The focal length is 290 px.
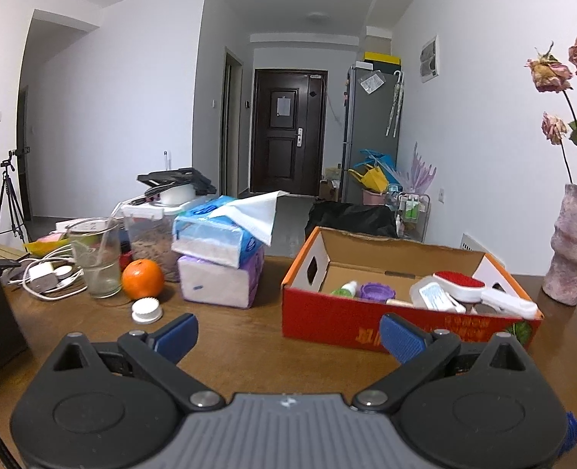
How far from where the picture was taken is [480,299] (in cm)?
33.3

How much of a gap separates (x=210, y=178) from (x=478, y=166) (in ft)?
8.800

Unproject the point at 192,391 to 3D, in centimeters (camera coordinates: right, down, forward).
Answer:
(-2.4, 3.9, 6.1)

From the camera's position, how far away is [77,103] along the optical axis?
2.347 meters

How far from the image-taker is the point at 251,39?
3.784m

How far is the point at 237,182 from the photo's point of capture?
409.9 centimetres

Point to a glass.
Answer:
[96,262]

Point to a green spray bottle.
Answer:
[345, 289]

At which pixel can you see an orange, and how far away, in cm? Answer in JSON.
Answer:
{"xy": [143, 278], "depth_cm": 35.7}

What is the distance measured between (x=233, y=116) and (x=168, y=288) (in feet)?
12.599

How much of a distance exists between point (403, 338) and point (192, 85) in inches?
108.98

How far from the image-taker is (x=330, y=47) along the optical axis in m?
3.880

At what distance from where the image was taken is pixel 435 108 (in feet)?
5.782

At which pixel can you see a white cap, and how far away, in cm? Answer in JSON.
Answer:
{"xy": [147, 310], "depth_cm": 32.9}

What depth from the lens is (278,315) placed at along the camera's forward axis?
0.368 m

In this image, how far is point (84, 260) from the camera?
33.9cm

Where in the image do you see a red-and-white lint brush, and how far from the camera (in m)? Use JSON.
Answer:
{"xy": [459, 283], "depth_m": 0.366}

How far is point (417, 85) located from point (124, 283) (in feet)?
8.637

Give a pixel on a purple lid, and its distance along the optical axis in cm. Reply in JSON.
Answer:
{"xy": [377, 292], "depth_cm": 39.8}

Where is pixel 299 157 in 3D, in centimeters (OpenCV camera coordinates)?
(17.2, -126.9, 461.4)

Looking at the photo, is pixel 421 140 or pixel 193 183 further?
pixel 421 140

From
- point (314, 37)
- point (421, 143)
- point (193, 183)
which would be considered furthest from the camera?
point (314, 37)
